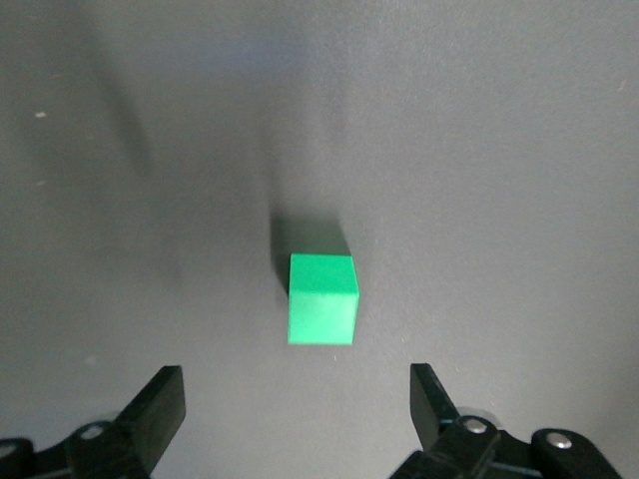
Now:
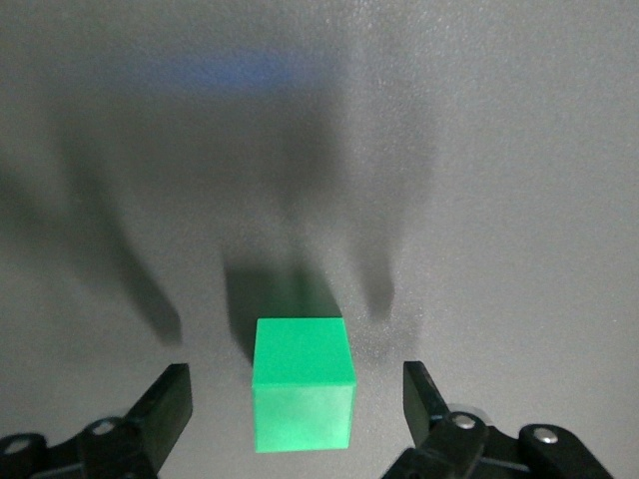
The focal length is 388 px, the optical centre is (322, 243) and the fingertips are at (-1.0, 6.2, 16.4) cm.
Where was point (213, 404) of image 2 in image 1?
[254, 318]
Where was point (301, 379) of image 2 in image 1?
[321, 289]
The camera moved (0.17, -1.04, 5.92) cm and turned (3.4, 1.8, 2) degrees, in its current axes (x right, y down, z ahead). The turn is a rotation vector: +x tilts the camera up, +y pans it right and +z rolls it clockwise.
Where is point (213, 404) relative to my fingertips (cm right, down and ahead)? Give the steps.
In image 1: (254, 318)
Lens distortion: small
Without the rotation = (254, 318) rotated by (-3.4, -1.8, -2) degrees = (243, 345)
Parallax in y = 345 − 404 = -59 px
Pixels from centre = 345 − 243 = 102 px
Depth = (focal length × move down − pixels from centre × move ahead) / parallax = (388 × (-1.04) − 102 × 5.92) / (-59) = (-403.52 − 603.84) / (-59) = -1007.36 / (-59) = 17.1 cm
Right of the camera = (x − centre x) × depth / focal length = (213 − 322) × 17.1 / 388 = -4.8 cm
Down from the camera = (y − centre y) × depth / focal length = (404 − 243) × 17.1 / 388 = 7.1 cm
Offset = (right, down, depth) − fingertips = (-4.8, 7.1, 17.1) − (-1.0, 6.2, 16.4) = (-3.8, 0.9, 0.7) cm
Between the fingers? maybe
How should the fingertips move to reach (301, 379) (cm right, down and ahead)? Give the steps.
In image 1: (321, 289)
Lens distortion: small
Without the rotation = (321, 289) rotated by (-3.4, -1.8, -2) degrees = (311, 313)
Parallax in y = 313 − 379 = -66 px
Pixels from centre = 313 − 243 = 70 px
Depth = (focal length × move down − pixels from centre × move ahead) / parallax = (388 × (-1.04) − 70 × 5.92) / (-66) = (-403.52 − 414.4) / (-66) = -817.92 / (-66) = 12.4 cm
Right of the camera = (x − centre x) × depth / focal length = (301 − 322) × 12.4 / 388 = -0.7 cm
Down from the camera = (y − centre y) × depth / focal length = (379 − 243) × 12.4 / 388 = 4.3 cm
Offset = (right, down, depth) − fingertips = (-0.7, 4.3, 12.4) − (-1.0, 6.2, 16.4) = (0.3, -1.9, -4.0) cm
Between the fingers? no
